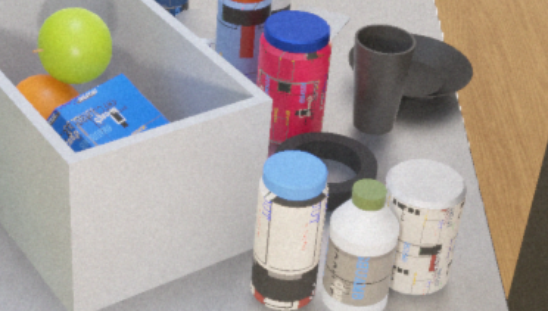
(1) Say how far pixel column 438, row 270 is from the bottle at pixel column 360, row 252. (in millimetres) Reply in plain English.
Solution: The Euclidean distance from pixel column 438, row 270 to the bottle at pixel column 360, row 252 measures 100 millimeters.
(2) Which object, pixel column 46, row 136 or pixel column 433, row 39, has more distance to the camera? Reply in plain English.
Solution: Between pixel column 433, row 39 and pixel column 46, row 136, the one that lies farther from the camera is pixel column 433, row 39.
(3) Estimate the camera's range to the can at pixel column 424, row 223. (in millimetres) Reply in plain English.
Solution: The can at pixel column 424, row 223 appears at a camera distance of 1014 millimeters.
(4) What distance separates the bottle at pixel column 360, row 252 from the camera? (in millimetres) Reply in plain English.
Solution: Along the camera's viewing axis, the bottle at pixel column 360, row 252 is 993 millimeters out.
